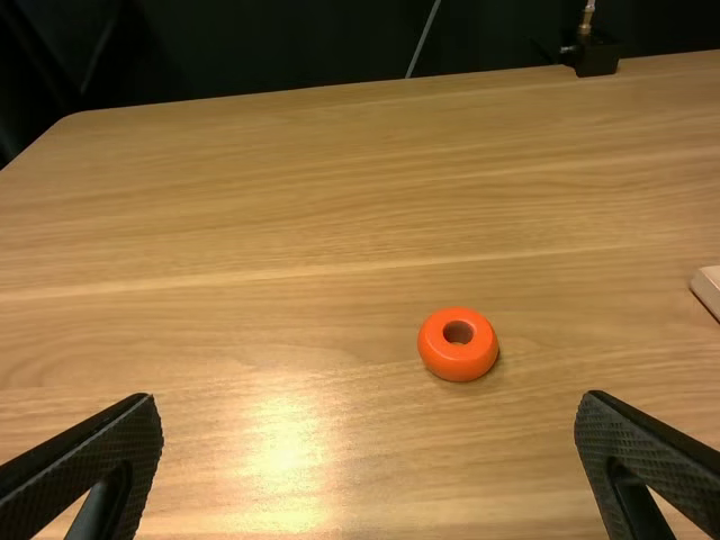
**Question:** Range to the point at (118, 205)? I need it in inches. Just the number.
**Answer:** 15.9

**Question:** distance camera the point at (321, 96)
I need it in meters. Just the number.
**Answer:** 0.550

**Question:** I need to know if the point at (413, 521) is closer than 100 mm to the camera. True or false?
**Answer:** false

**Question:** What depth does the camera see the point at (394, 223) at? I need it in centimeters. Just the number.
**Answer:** 34.6

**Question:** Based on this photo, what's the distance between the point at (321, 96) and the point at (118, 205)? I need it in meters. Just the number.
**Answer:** 0.276

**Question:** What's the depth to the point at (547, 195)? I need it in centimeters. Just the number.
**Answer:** 35.6

